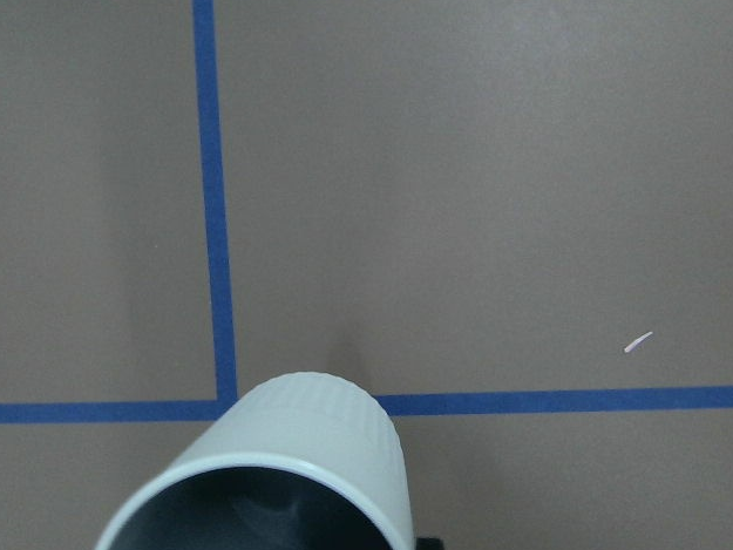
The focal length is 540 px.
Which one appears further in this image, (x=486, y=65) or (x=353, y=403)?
(x=486, y=65)

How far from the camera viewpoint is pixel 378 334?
0.25 metres

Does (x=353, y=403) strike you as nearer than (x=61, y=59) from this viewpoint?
Yes

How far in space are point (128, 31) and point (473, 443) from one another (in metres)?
0.25

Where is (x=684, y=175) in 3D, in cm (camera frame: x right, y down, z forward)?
(14.1, -4.4, 24.0)

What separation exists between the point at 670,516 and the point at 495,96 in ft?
0.67

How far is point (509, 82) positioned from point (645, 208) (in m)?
0.08

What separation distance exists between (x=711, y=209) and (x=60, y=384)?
31.1 centimetres

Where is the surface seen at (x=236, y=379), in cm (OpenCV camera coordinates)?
(-6.1, 4.9, 25.4)

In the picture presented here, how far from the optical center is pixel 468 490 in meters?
0.25

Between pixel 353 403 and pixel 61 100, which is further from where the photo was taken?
pixel 61 100

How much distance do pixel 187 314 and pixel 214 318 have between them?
0.01 metres

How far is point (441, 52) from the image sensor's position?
0.803ft

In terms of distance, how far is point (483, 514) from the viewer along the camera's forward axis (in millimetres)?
249

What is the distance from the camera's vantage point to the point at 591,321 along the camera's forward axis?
9.61 inches

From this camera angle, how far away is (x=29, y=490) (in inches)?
10.29

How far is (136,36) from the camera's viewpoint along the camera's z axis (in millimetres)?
253

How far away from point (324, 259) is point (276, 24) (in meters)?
0.11

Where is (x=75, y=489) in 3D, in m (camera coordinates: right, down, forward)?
(-0.140, 0.103, 0.260)

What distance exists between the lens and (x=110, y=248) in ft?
0.84

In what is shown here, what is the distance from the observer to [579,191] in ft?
0.80
